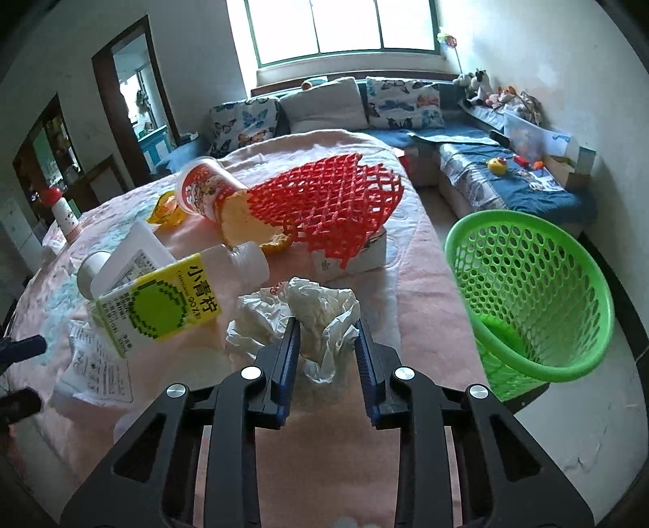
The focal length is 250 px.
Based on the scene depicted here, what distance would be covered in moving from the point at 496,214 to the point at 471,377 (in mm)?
277

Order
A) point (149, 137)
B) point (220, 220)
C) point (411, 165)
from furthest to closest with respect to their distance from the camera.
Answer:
point (149, 137), point (411, 165), point (220, 220)

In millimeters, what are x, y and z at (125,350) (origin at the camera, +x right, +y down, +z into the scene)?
(-155, 68, 138)

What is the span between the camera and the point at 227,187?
0.274 metres

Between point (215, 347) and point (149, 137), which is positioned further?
point (149, 137)

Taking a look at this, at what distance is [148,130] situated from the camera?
289.5cm

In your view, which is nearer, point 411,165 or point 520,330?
point 520,330

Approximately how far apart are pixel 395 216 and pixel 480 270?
0.689 ft

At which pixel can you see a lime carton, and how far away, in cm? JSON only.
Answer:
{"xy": [162, 309], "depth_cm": 15.8}

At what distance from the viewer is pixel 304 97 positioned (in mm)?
1609

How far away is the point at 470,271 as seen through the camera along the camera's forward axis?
359 mm

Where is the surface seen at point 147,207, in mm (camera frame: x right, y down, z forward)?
(-405, -123, 452)

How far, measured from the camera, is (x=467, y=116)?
61.85 inches

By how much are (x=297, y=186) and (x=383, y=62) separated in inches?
107.56

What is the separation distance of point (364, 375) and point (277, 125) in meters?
2.033

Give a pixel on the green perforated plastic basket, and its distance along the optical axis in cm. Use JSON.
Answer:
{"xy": [540, 284], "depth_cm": 31.5}

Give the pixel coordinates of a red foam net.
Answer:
[333, 203]

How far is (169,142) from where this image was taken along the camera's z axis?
118.84 inches

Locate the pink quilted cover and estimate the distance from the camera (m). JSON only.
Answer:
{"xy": [422, 284], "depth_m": 0.205}

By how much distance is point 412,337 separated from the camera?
17.2 cm

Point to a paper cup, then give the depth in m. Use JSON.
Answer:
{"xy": [207, 191], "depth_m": 0.278}

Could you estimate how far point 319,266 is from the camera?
0.689 feet
